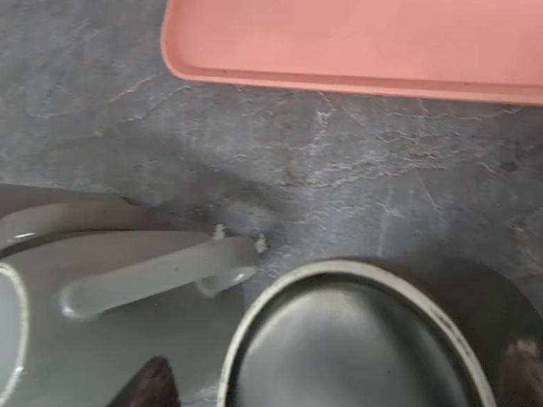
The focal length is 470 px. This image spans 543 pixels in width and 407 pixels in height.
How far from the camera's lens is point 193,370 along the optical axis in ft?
0.846

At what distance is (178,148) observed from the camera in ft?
1.024

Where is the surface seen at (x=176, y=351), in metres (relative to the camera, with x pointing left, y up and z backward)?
(0.041, -0.061, -0.243)

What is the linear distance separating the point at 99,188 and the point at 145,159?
0.047 meters

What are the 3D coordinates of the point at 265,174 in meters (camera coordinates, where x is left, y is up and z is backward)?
(0.001, 0.017, -0.268)

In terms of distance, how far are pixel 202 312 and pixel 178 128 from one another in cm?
11.8

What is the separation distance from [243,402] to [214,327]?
0.378 feet

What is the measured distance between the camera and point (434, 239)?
0.684 ft

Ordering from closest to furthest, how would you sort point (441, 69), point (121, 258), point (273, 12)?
point (441, 69), point (121, 258), point (273, 12)

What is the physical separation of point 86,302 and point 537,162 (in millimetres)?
187

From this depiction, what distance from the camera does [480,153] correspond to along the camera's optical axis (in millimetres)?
198

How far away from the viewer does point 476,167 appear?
19.9 centimetres

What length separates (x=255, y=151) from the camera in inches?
10.79

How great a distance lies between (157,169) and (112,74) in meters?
0.093

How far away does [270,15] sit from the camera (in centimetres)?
27.3

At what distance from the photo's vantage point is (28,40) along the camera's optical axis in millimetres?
447

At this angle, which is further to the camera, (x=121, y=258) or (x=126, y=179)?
(x=126, y=179)

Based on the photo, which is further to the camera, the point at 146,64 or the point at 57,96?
the point at 57,96

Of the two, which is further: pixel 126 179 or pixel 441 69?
pixel 126 179

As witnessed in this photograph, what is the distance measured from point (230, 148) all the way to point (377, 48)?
0.342 ft

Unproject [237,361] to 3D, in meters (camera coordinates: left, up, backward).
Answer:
(0.008, -0.040, -0.145)

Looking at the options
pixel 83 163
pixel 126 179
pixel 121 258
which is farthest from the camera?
pixel 83 163

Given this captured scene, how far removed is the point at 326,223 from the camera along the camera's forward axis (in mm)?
243
